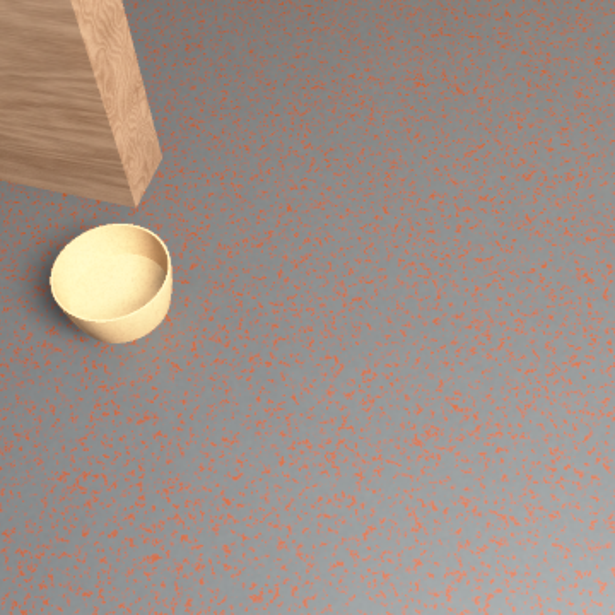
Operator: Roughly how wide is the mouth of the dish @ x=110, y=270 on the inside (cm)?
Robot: 6.1
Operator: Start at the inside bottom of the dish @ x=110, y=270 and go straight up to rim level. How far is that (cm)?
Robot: 2.1
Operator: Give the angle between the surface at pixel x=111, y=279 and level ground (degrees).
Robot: 0
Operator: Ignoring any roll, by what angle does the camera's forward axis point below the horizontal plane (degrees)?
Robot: 56
